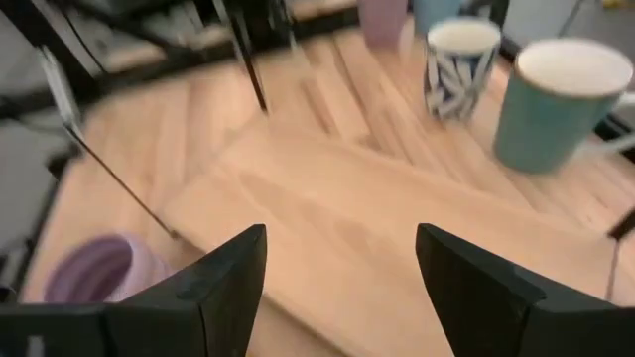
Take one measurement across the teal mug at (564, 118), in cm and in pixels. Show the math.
Real size ≈ 13.0 cm
Opposite edges: (564, 39), (564, 162)
Size in the image = 162 - 39 = 123 px
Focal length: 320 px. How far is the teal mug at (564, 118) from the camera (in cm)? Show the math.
Distance = focal length × real size / size in the image = 320 × 13.0 / 123 = 33.8 cm
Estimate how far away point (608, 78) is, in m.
0.290
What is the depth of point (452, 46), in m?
0.386
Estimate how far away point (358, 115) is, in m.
0.487
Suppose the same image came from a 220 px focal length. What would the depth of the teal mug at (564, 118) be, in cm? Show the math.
Distance = focal length × real size / size in the image = 220 × 13.0 / 123 = 23.3 cm
